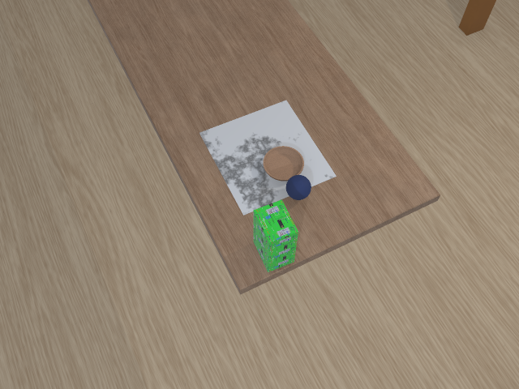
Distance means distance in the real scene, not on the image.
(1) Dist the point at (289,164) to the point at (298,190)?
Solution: 0.109 m
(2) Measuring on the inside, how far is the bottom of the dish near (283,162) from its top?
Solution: 0.014 m
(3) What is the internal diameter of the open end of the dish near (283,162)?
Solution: 0.089 m
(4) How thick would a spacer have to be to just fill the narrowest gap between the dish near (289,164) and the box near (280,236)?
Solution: 0.126 m
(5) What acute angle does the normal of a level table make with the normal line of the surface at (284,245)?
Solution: 90°
